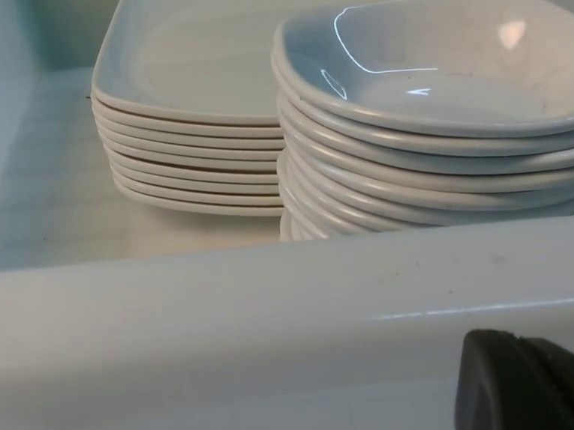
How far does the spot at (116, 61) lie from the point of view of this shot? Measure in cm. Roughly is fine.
42 cm
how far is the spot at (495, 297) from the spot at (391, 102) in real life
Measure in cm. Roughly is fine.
14 cm
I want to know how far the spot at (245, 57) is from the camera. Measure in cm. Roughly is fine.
44 cm
